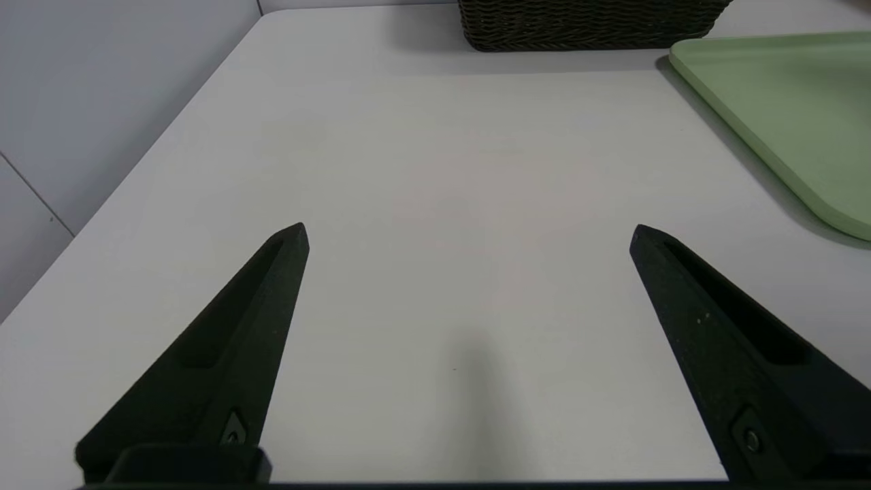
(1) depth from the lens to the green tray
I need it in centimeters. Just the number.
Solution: 33.8
